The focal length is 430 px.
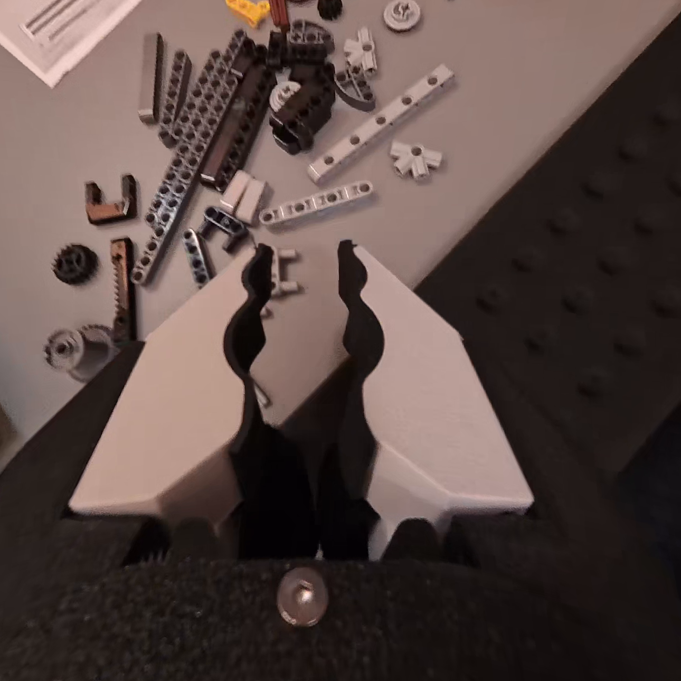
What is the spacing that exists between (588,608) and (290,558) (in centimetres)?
14.8

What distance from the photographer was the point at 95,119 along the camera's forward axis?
0.714ft

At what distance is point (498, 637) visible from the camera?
51 millimetres

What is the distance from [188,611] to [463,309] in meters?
0.145

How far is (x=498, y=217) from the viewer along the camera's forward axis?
0.598 ft

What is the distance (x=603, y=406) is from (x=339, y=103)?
180 mm

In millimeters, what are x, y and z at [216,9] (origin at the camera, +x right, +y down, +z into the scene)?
(-72, -191, 221)

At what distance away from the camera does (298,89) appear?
19.6cm

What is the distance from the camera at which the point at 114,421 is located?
0.075m

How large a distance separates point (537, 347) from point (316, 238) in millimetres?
106

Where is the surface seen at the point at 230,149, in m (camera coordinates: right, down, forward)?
(-0.056, -0.097, 0.202)

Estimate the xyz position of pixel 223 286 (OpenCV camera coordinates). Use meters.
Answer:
(-0.032, -0.015, 0.113)

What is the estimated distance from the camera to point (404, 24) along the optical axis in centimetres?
20.7

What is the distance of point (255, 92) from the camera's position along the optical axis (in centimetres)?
20.4

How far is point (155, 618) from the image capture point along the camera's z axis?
50mm

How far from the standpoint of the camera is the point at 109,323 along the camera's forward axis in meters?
0.203

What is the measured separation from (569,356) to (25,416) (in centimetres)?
24.3
